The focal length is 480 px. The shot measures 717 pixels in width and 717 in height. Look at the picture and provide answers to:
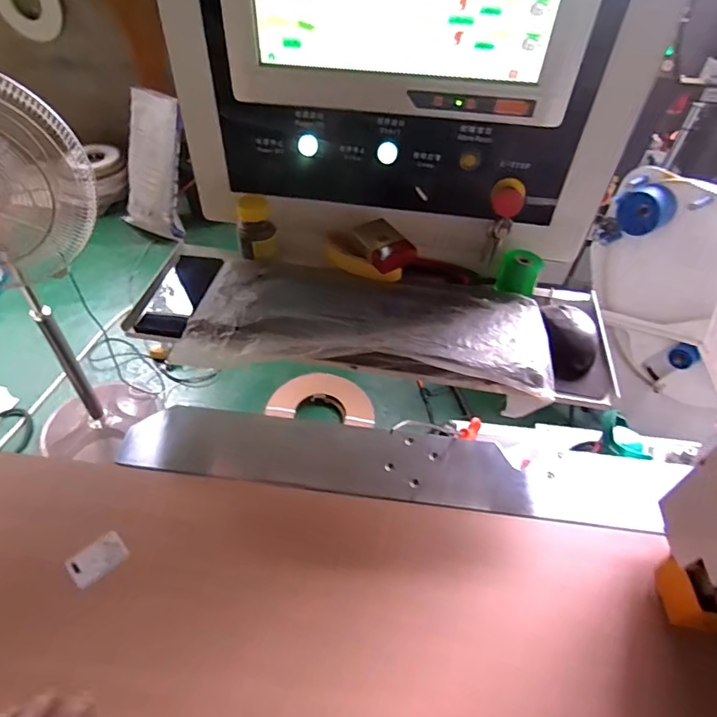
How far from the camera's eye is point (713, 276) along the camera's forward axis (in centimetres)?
135.4

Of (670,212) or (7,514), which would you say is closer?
(7,514)

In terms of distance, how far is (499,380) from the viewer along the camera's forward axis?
56.4 centimetres

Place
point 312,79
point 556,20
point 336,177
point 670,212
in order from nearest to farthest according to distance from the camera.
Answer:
point 556,20, point 312,79, point 336,177, point 670,212

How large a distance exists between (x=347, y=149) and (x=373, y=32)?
5.52 inches

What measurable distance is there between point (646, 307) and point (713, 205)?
0.35 m

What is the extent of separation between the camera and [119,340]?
2000mm

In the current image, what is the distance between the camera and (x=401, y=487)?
0.69m

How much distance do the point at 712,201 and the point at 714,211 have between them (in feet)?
0.09

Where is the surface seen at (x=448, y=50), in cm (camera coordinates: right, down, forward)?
(10.5, -36.0, 56.8)

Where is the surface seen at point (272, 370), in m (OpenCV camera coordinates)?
(-0.374, 0.050, 2.077)

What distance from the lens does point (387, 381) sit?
194.6 centimetres

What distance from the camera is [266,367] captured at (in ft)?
6.79

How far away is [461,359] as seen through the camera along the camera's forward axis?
564 mm

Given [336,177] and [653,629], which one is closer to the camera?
[653,629]

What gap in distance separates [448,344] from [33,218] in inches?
43.95

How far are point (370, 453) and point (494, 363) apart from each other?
24.8 cm

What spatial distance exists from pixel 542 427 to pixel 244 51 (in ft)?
3.29

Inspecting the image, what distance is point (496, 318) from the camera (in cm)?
62.3

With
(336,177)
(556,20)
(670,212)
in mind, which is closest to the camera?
(556,20)

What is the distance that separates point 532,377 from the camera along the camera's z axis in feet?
1.85

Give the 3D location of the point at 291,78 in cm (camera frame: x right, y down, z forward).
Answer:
(-8.8, -36.4, 62.3)

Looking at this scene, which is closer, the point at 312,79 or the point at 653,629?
the point at 653,629
